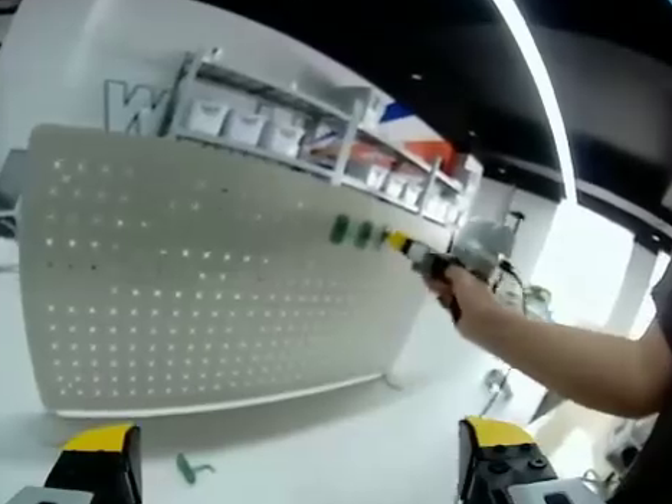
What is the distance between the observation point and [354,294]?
1.657ft

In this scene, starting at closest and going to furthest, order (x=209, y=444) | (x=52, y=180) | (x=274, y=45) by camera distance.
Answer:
(x=52, y=180), (x=209, y=444), (x=274, y=45)

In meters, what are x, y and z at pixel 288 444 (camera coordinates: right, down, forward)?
(-0.065, 0.289, 0.393)

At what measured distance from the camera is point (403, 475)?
39.0 centimetres

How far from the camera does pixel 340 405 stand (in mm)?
531

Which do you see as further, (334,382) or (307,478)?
(334,382)

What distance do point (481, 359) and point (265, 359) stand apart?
89.8 cm

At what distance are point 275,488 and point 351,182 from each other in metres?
2.93

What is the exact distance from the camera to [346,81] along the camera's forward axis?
3.09 metres

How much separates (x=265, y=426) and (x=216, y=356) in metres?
0.15

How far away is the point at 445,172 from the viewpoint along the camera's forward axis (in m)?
4.62

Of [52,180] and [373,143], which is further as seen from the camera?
[373,143]

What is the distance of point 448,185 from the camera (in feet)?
13.88

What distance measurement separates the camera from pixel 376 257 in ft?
1.66

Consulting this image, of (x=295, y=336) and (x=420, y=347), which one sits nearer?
(x=295, y=336)

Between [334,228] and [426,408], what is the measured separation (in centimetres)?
47.0

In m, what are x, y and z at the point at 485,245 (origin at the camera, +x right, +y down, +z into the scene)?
(0.190, -0.012, 0.355)

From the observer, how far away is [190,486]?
0.26 metres

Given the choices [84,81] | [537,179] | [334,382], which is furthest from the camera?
[537,179]

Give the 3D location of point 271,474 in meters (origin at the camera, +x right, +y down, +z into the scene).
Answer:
(-0.079, 0.298, 0.326)

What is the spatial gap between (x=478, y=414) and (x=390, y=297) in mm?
413

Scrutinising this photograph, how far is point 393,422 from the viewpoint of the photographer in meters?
0.53

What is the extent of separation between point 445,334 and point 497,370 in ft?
1.05
